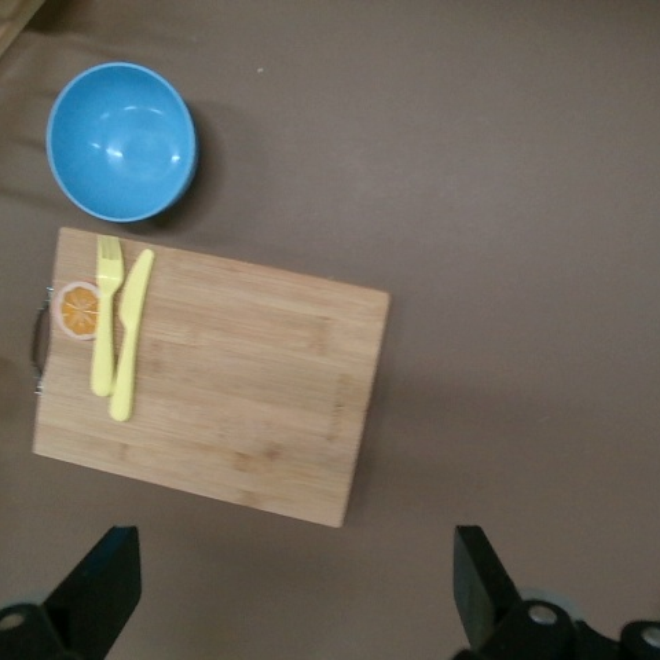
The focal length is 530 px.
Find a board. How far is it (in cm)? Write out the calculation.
Position in the image: (245, 398)
Edge pixels: (47, 342), (365, 411)
Size in pixels = √((365 − 47)² + (411 − 342)²) = 325 px
True size ≈ 33.0 cm
Depth = focal length × true size / size in pixels = 530 × 33.0 / 325 = 53.8 cm
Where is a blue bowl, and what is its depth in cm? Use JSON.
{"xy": [120, 140], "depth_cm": 50.8}
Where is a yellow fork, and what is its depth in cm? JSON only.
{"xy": [106, 314], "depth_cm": 52.3}
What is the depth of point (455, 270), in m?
0.50
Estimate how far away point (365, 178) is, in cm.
50.3
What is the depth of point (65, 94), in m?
0.47
